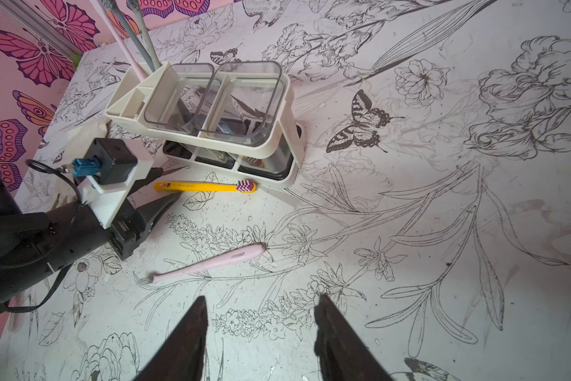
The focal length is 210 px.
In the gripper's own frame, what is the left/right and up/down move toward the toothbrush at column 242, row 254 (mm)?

Left 24 mm; down 96 mm.

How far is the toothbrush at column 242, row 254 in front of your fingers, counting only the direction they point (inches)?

~5.3 in.

